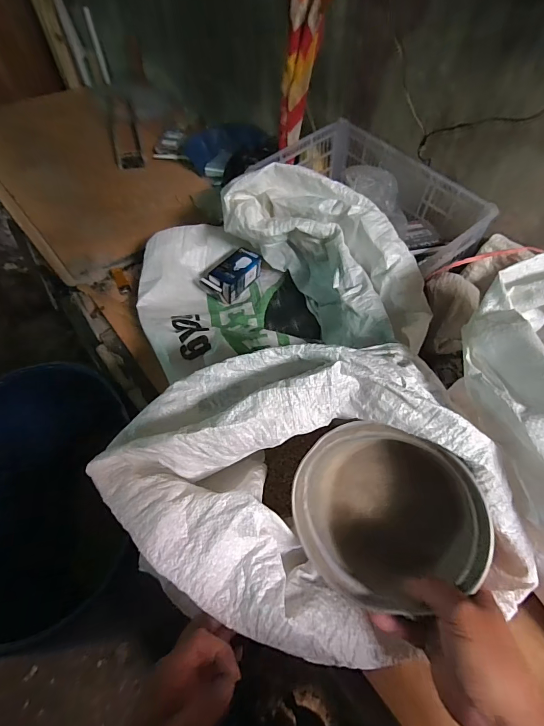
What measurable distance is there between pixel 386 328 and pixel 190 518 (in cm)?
35.3

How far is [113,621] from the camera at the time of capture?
1138 millimetres

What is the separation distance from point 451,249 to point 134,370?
64.1 centimetres

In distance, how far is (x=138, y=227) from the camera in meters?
1.011

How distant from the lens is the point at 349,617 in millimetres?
356

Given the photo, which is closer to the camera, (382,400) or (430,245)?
(382,400)

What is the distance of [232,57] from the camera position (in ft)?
3.439

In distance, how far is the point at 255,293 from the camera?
777mm

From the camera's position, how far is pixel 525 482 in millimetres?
317

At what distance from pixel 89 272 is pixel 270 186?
50.3 cm

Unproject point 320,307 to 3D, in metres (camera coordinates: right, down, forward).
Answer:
(0.090, -0.103, 0.687)

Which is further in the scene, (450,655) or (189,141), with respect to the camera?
(189,141)

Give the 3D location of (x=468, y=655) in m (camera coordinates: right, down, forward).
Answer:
(0.144, 0.214, 0.273)

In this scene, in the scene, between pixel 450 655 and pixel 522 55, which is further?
pixel 522 55

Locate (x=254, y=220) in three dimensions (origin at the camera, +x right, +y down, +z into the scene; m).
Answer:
(-0.030, -0.244, 0.639)

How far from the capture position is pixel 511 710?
10.01 inches

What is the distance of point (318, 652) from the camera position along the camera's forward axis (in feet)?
1.103

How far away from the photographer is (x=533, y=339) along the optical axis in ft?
1.090

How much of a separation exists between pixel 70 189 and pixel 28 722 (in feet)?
4.881

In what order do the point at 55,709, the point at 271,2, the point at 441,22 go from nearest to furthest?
1. the point at 441,22
2. the point at 271,2
3. the point at 55,709

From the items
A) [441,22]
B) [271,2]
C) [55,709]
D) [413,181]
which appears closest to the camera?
[441,22]

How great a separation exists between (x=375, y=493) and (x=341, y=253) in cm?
35.8
